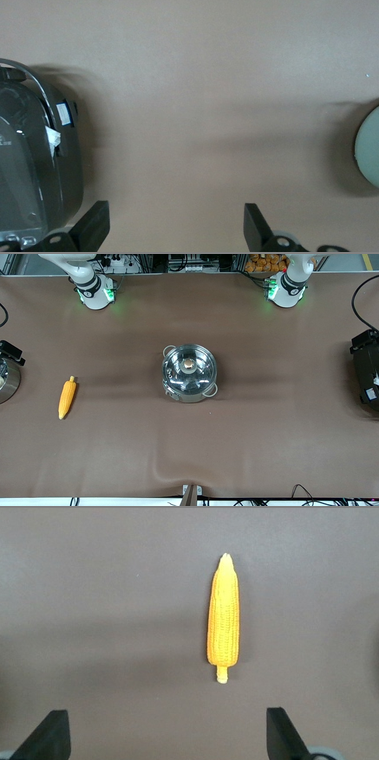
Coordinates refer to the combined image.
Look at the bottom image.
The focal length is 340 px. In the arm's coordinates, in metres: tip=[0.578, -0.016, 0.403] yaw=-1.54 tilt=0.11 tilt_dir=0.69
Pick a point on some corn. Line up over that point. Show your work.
Corn: at (224, 611)
Going straight down, the gripper lands at: (198, 618)
Gap right in the picture ≈ 0.042 m
Gap up in the picture ≈ 0.016 m
Picture right, in the arm's axes = (cos(yaw), sin(yaw)) = (cos(-1.54), sin(-1.54)) = (0.031, -1.000)
Picture up, in the arm's axes = (-sin(yaw), cos(yaw)) = (1.000, 0.031)
Move = gap right * picture right + gap up * picture up = 0.042 * (0.031, -1.000) + 0.016 * (1.000, 0.031) = (0.017, -0.042) m
New position = tip + move = (0.578, -0.016) + (0.017, -0.042) = (0.595, -0.058) m
Distance to move = sqrt(0.017^2 + (-0.042)^2) = 0.045 m
Lined up before moving (within 0.02 m)? 0.045 >= 0.02, so no
